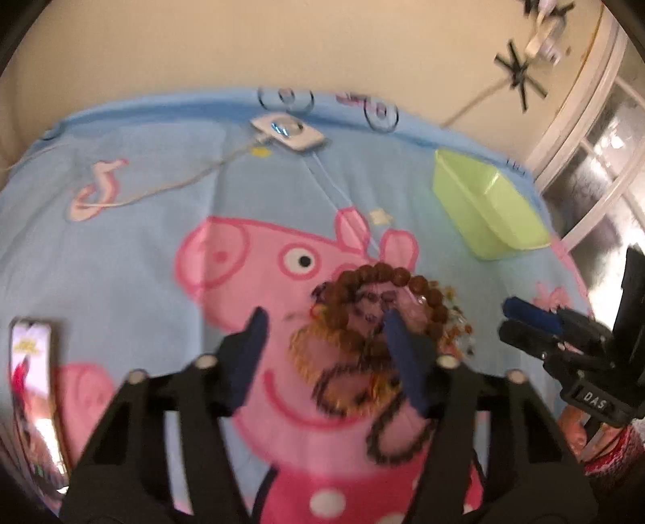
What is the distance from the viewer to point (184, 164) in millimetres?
233

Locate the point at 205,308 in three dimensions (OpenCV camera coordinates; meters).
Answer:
(-0.085, 0.037, 0.160)

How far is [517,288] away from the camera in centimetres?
25.4

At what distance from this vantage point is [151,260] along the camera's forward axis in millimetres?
166

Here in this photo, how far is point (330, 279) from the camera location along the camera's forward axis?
0.654 ft

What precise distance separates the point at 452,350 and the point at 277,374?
0.486 feet

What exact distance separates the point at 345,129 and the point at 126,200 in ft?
1.025

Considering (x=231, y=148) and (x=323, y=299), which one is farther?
(x=231, y=148)

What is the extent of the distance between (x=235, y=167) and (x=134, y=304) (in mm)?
174

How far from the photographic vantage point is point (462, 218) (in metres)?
0.257

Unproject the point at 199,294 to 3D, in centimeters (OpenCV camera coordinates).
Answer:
(-9.2, 2.8, 16.4)

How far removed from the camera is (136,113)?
247 millimetres

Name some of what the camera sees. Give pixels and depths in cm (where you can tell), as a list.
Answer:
- brown bead bracelet (383, 275)
- phone (34, 395)
- pig-print bedsheet (161, 209): 19.5 cm

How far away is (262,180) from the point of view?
0.803 feet

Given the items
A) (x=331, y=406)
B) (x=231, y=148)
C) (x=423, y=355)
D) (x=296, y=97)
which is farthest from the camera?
(x=296, y=97)

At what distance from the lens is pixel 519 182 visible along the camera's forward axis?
0.455m

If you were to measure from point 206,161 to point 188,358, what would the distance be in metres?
0.207

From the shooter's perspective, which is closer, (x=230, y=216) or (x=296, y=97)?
(x=230, y=216)
